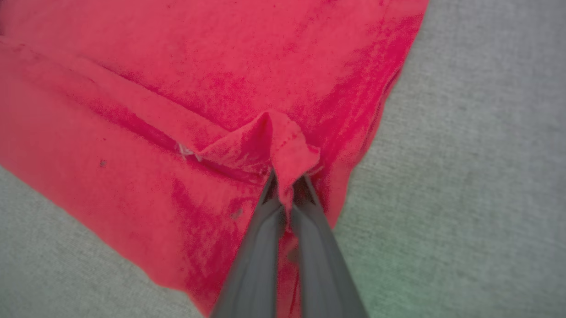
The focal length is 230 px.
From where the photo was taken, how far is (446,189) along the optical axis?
9.2 centimetres

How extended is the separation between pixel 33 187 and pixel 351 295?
170 mm

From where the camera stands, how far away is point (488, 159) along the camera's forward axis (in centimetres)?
9.2

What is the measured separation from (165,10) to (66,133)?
3.55 inches

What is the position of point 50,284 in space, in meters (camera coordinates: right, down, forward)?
(-0.128, 0.069, 0.116)

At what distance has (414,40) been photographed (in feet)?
0.356

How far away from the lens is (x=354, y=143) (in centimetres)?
9.6

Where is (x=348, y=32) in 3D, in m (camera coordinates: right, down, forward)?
(0.032, -0.063, 0.109)

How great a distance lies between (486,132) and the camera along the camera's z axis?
9.5 centimetres

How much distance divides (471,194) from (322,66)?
0.283ft

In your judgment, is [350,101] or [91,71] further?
[91,71]

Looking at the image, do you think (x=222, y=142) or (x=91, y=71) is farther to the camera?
(x=91, y=71)

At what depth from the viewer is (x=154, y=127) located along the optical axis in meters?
0.112

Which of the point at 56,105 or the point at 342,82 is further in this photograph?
the point at 56,105

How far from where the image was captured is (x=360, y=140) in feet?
0.316

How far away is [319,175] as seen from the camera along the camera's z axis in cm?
9.6

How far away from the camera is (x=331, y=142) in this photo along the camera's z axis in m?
0.099

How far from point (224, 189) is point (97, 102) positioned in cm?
9.2

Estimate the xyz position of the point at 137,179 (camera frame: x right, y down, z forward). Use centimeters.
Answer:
(-7.0, 0.9, 10.6)

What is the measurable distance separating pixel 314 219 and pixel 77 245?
13.0cm

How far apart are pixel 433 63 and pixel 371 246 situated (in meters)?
0.091
